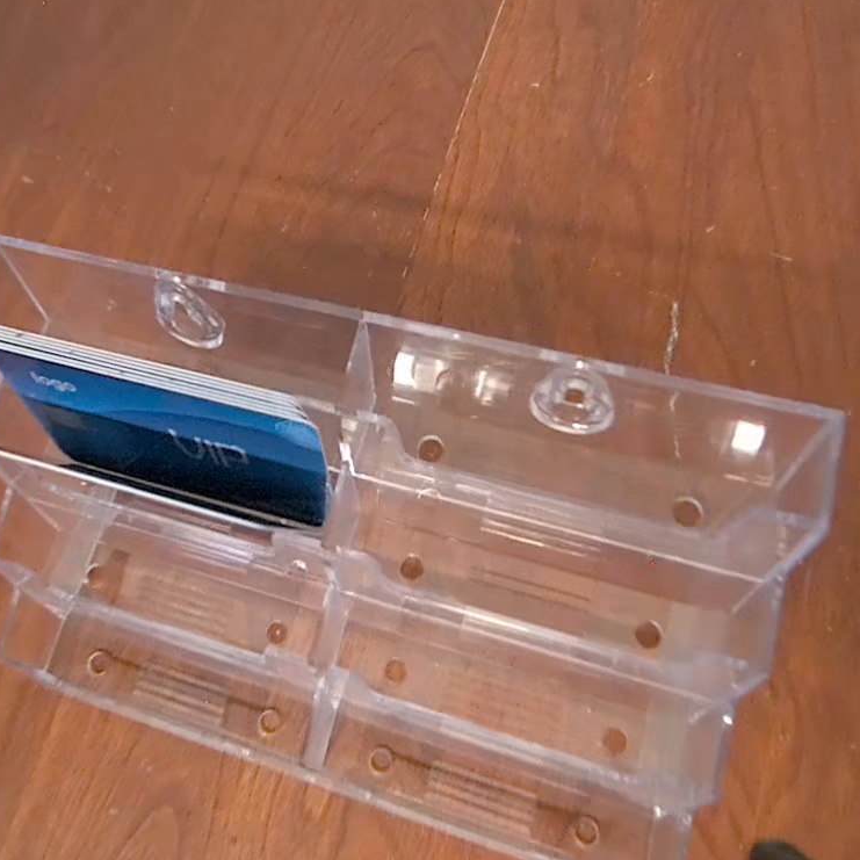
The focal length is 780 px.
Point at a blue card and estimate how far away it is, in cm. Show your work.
Location: (206, 440)
Edge pixels: (18, 394), (325, 470)
Size in the image = √((325 − 18)² + (470 − 394)²) = 316 px
True size ≈ 8.8 cm
Distance = focal length × true size ÷ size in the image = 780 × 8.8 ÷ 316 = 21.7 cm
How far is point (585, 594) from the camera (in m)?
0.244
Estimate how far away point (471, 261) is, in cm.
28.7
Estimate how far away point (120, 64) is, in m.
0.343
